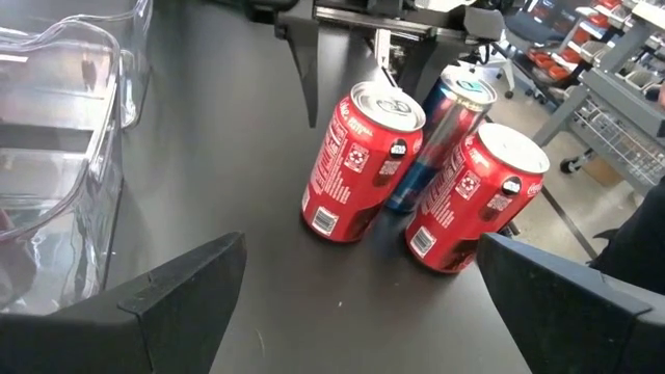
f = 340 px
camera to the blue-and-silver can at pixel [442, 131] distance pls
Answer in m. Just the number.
0.270
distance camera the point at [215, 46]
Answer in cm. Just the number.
45.0
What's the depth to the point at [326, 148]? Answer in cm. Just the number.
24.8
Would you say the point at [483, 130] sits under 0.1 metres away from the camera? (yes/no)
no
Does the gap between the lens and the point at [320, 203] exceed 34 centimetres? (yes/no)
no
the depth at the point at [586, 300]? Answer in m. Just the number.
0.067
